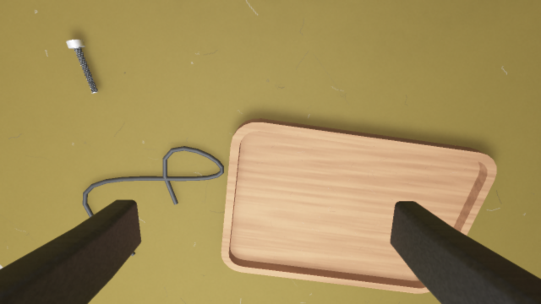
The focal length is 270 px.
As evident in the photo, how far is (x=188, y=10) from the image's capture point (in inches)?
8.26

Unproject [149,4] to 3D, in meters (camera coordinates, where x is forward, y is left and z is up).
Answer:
(0.209, 0.094, 0.114)

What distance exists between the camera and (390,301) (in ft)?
1.046

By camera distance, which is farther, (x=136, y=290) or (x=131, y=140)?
(x=136, y=290)

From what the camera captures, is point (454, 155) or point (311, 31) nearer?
point (311, 31)

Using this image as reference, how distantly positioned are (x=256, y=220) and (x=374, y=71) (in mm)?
178

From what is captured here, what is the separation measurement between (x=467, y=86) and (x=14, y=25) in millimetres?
372

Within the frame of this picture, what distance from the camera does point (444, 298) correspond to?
0.075m

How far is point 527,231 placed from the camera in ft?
0.914

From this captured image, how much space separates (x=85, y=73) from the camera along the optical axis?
222 millimetres

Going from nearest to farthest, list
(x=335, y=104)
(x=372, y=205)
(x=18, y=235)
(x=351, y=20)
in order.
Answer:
1. (x=351, y=20)
2. (x=335, y=104)
3. (x=372, y=205)
4. (x=18, y=235)

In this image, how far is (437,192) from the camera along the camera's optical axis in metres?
0.261

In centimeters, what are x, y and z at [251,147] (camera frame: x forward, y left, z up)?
(24.7, 1.7, 0.4)

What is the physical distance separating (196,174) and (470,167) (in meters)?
0.257

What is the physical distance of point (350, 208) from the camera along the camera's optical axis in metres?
0.269

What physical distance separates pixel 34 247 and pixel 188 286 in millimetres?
174

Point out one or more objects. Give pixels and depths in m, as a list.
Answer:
- tray (340, 200): 0.266 m
- bolt (79, 52): 0.216 m

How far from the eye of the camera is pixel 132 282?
0.317 m
